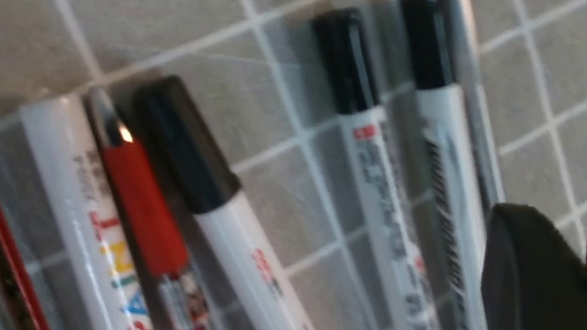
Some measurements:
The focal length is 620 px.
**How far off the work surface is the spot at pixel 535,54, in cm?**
Its height is 0.0cm.

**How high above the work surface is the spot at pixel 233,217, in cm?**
It's 1.5cm up.

